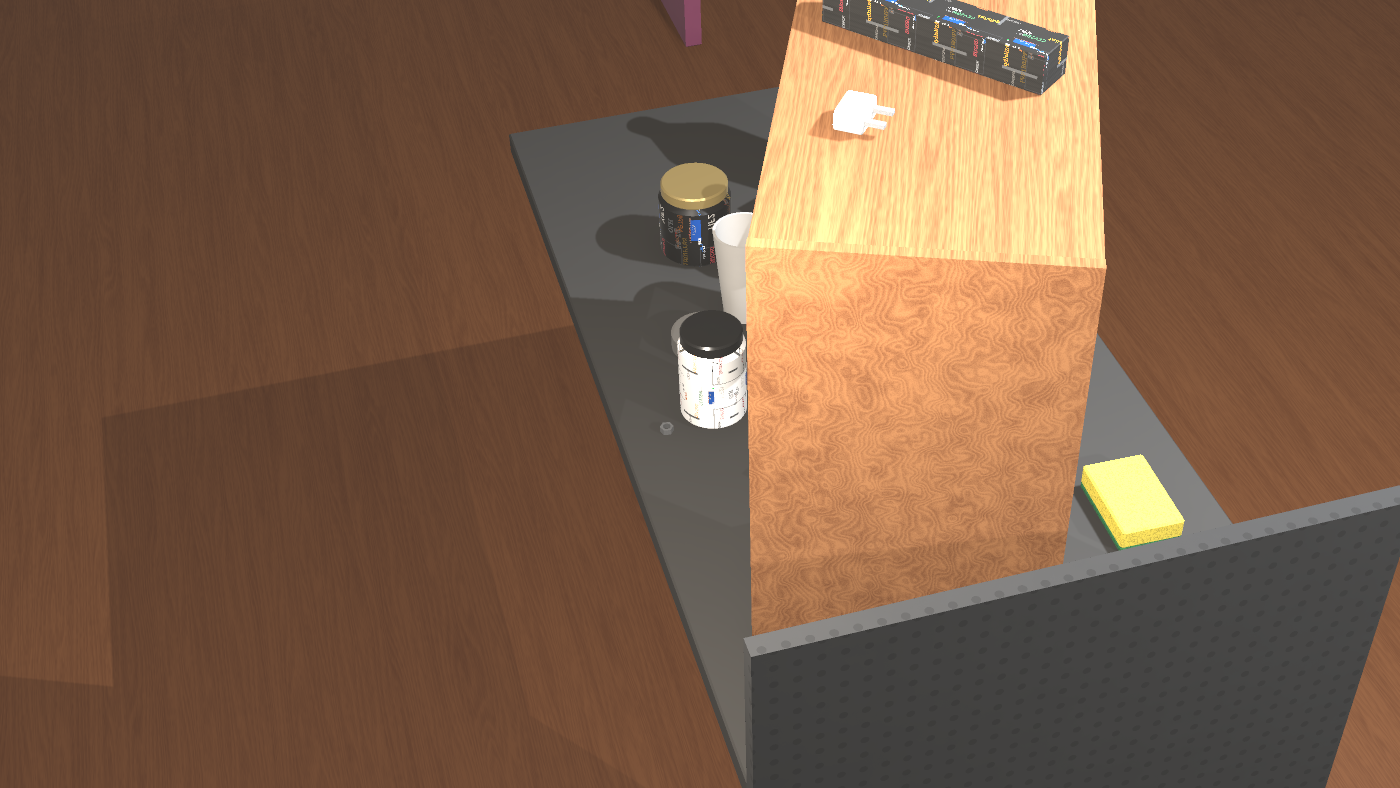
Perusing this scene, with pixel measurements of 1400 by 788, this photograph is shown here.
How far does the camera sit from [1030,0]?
1.685m

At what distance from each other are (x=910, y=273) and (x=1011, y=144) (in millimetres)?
180

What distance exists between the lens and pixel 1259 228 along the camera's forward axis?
12.008 feet

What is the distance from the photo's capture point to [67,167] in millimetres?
3959

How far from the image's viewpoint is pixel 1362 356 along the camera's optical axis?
131.98 inches

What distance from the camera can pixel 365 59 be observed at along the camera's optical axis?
167.99 inches

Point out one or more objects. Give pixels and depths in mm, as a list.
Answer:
- jar (712,369): 1871 mm
- box (959,37): 1580 mm

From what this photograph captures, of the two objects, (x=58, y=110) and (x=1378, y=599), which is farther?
(x=58, y=110)

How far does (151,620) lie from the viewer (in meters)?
2.948

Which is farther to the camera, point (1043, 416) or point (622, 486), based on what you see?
point (622, 486)

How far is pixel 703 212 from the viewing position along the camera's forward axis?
2.095 meters

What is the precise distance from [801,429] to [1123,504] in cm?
43.1

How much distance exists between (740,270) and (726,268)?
17 millimetres

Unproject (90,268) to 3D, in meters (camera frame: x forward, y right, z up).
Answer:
(3.677, -1.237, 0.255)

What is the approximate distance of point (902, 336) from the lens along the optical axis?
144.6cm

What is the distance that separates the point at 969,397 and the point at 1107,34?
299.1 centimetres

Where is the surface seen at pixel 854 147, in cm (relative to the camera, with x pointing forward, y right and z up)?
(150.9, 12.9, 20.5)

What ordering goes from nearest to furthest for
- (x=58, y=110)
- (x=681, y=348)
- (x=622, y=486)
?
1. (x=681, y=348)
2. (x=622, y=486)
3. (x=58, y=110)
